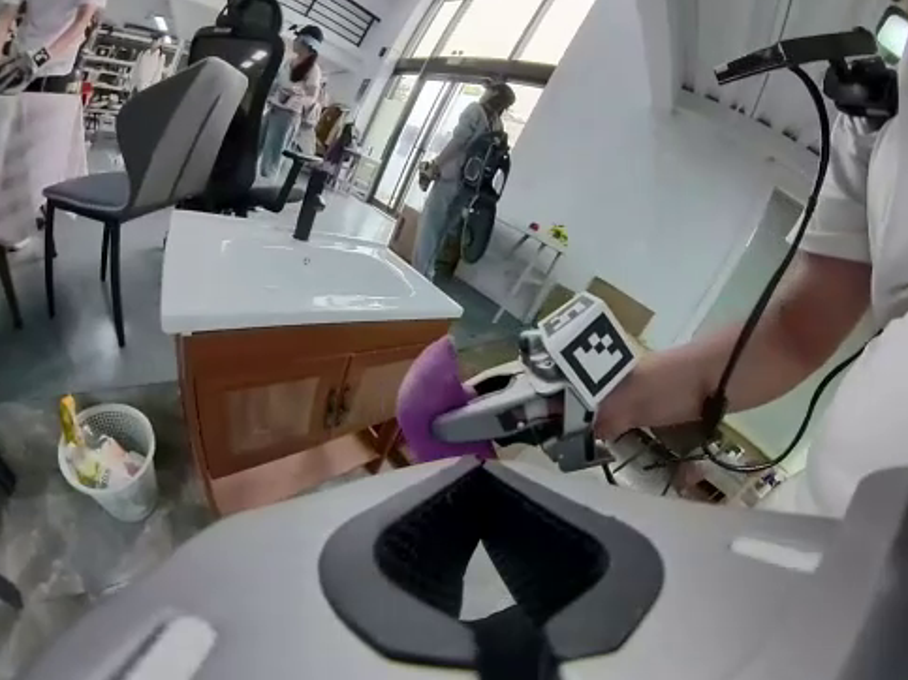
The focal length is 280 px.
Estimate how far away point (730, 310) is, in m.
2.057
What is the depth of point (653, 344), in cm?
236.9
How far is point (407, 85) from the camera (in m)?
4.237
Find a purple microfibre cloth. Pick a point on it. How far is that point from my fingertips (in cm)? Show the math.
Where the fingertips would meet: pixel (496, 453), depth ≈ 11.0 cm
Purple microfibre cloth: pixel (433, 387), depth ≈ 26.1 cm
Forward = object depth - fingertip depth = 26.1 - 11.0 = 15.1 cm
Right of the fingertips ≈ -4.9 cm
Down from the fingertips ≈ 0.7 cm
Straight-line distance = √(forward² + right² + down²) = √(15.1² + (-4.9)² + 0.7²) = 15.9 cm
